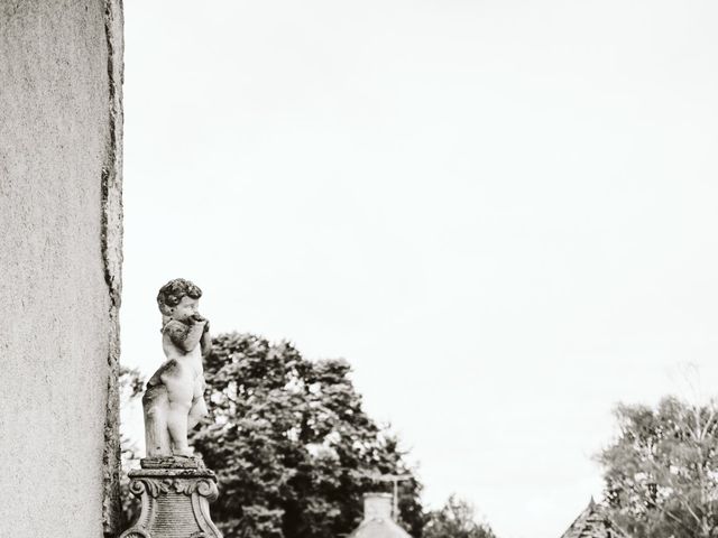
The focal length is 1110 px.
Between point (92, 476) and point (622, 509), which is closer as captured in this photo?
point (92, 476)

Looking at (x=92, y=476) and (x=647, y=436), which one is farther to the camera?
(x=647, y=436)

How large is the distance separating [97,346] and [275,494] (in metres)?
26.9

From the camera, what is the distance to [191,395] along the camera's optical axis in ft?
25.0

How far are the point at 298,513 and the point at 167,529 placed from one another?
27.7 m

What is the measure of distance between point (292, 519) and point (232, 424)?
3452 millimetres

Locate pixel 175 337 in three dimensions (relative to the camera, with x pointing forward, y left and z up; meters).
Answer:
(7.60, 1.25, -0.47)

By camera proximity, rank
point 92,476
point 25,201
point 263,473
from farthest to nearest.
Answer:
point 263,473
point 92,476
point 25,201

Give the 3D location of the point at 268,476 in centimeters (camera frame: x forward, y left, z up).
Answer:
(3372, 273, -630)

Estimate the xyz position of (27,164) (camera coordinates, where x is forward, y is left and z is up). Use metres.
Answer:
(5.31, 1.58, 0.50)

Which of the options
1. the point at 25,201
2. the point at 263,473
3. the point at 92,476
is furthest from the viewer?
the point at 263,473

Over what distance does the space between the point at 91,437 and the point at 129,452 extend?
2410 centimetres

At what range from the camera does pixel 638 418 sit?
1389 inches

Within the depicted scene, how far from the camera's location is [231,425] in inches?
1362

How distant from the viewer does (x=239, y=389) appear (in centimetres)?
3619

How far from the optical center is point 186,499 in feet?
23.7

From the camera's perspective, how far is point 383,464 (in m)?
37.3

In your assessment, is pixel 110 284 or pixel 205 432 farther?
pixel 205 432

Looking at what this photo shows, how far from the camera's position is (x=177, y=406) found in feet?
24.7

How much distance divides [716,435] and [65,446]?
104 feet

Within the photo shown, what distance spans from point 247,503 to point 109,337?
26.6m

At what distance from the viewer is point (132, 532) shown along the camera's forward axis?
7.10 m

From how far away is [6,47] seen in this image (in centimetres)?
491
